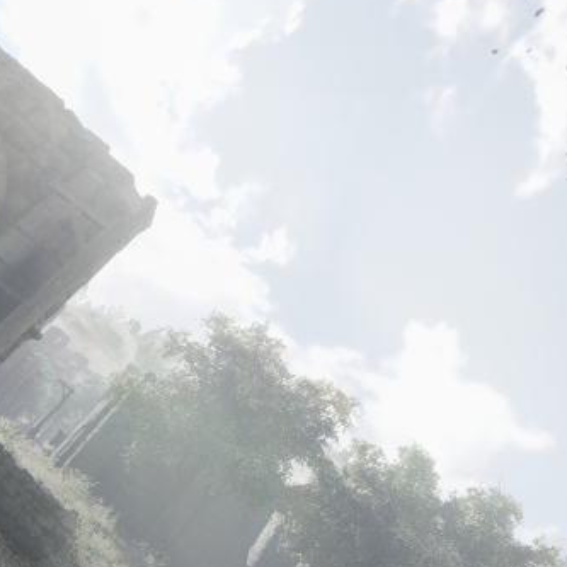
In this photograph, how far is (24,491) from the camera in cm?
1026

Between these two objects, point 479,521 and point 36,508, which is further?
point 479,521

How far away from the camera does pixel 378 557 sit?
610 inches

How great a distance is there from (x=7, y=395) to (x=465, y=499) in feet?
232

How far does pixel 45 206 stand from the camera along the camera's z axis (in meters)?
11.3

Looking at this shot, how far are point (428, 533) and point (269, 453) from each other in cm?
658

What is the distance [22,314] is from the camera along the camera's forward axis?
9035 millimetres

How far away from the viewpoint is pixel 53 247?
11375 millimetres

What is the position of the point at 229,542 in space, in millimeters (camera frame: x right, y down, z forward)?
(-2448, 12496, 27768)

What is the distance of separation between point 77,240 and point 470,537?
43.8 feet

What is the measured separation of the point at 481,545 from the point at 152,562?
1017cm

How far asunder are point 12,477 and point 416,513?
1129cm

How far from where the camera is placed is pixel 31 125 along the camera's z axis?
39.1ft

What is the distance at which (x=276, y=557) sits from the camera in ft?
92.6

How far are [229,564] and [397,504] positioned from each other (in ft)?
45.5

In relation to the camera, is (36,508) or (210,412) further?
(210,412)

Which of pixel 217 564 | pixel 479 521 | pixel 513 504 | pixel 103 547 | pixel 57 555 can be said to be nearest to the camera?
pixel 57 555

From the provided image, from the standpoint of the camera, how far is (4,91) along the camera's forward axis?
39.2ft

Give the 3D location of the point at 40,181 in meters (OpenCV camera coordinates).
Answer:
(-4.93, -2.15, 11.65)

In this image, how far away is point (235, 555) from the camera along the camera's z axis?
2778cm

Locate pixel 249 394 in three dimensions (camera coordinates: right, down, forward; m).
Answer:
(-1.03, 3.68, 18.88)

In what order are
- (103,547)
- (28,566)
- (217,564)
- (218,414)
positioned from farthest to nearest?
(217,564)
(218,414)
(103,547)
(28,566)

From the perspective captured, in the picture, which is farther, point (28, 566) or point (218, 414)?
point (218, 414)
